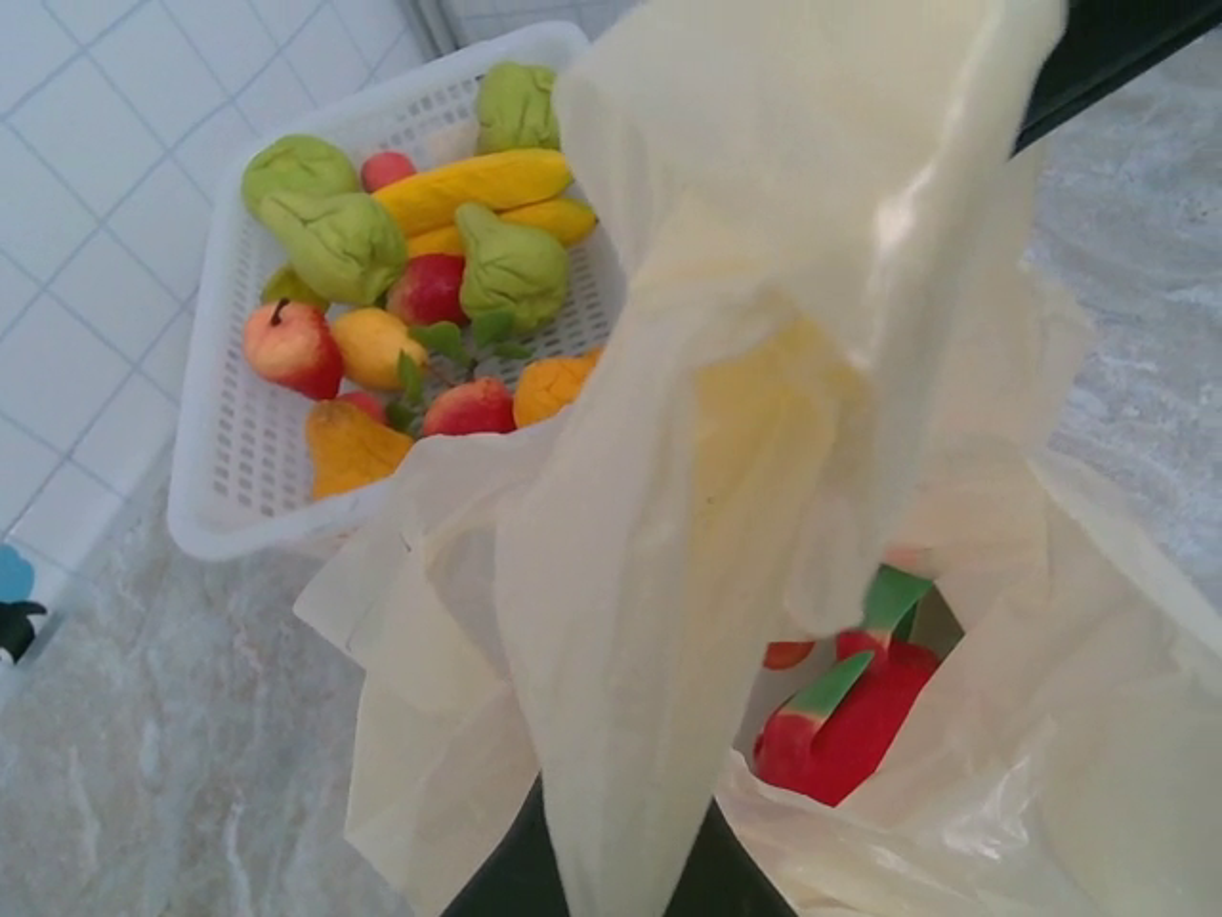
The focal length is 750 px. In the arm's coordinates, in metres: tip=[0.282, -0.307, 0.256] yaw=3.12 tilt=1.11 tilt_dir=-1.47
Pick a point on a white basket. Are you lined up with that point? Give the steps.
White basket: pixel (239, 486)
Spot straight below the gripper: (779, 899)
Offset right in the image ≈ -0.240 m
Offset up in the image ≈ 0.183 m
Image right, in the arm's axes = (cos(yaw), sin(yaw)) = (cos(3.12), sin(3.12)) = (-1.000, 0.022)
Image up, in the arm's axes = (-sin(yaw), cos(yaw)) = (-0.022, -1.000)
Move = offset right × image right + offset up × image up = -0.240 × (-1.000, 0.022) + 0.183 × (-0.022, -1.000) = (0.236, -0.188) m
New position = tip + move = (0.282, -0.307) + (0.236, -0.188) = (0.518, -0.495) m
Distance to move = √(0.236² + (-0.188)²) = 0.302 m
Lined up (within 0.02 m)? 0.302 ≥ 0.02, so no
